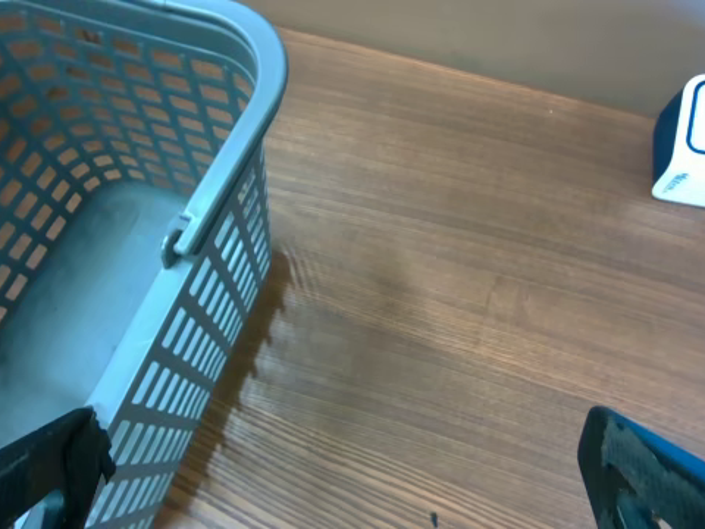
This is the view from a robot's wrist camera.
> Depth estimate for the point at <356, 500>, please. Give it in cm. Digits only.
44.4
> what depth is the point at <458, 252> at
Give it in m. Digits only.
0.546
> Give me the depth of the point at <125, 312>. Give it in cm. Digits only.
49.0
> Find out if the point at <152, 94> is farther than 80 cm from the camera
No
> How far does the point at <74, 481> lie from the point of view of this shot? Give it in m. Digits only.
0.085
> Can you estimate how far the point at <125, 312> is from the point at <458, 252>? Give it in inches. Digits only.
14.5
